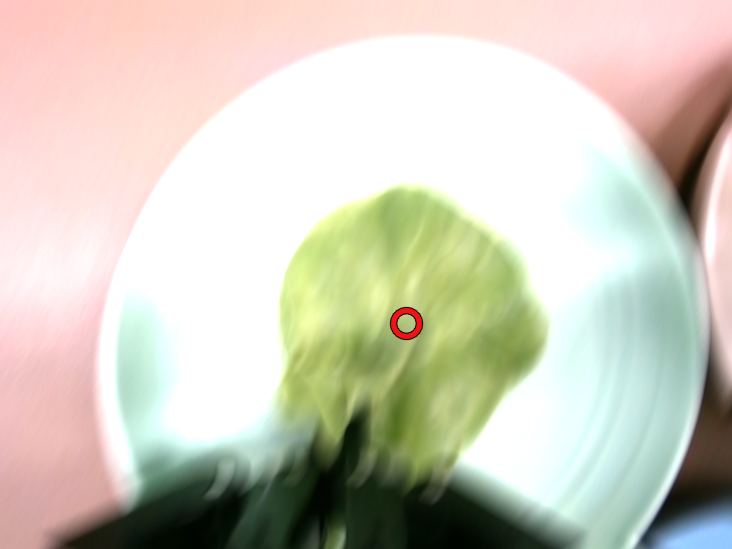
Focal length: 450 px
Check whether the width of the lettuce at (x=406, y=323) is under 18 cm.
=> Yep.
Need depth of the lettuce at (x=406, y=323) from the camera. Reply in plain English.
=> The lettuce at (x=406, y=323) sits 14.6 cm from the camera.
